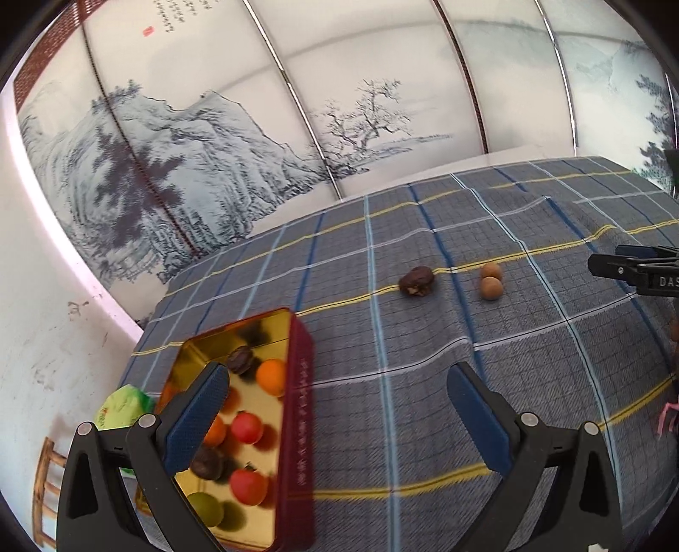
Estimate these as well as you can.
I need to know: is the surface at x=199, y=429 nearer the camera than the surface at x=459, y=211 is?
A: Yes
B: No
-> A: Yes
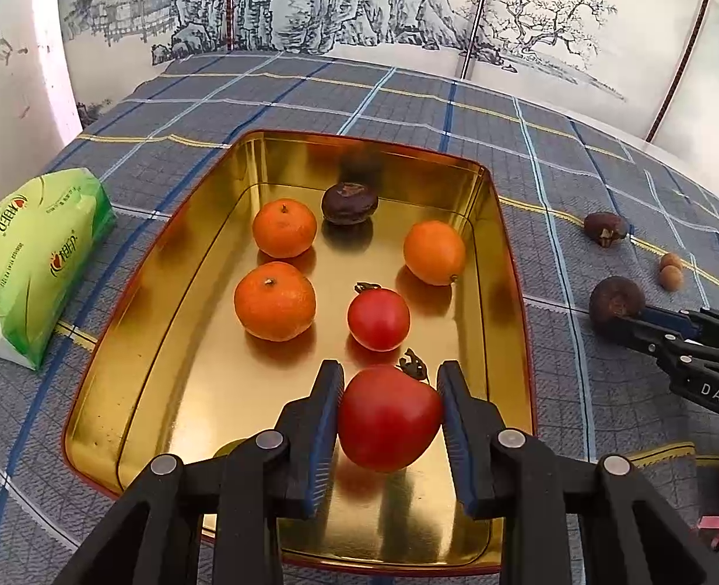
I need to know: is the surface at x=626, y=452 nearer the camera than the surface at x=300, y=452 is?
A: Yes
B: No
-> B: No
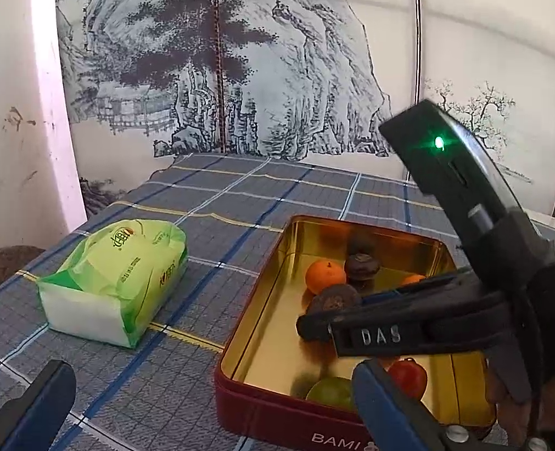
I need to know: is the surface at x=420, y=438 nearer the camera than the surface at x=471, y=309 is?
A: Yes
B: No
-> A: Yes
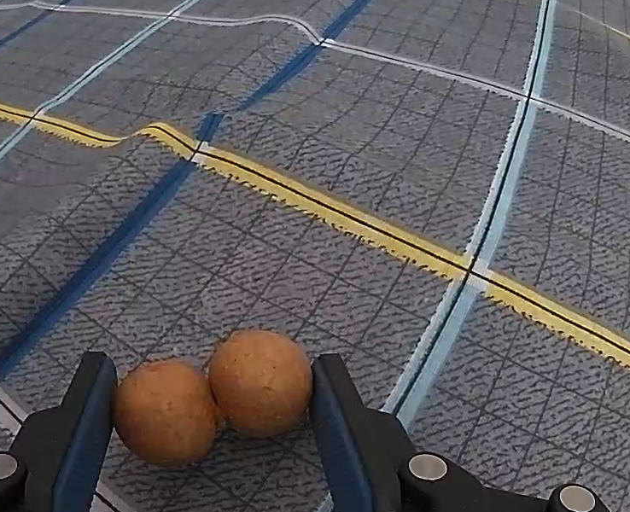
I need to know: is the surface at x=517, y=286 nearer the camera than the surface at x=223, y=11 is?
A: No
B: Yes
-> B: Yes
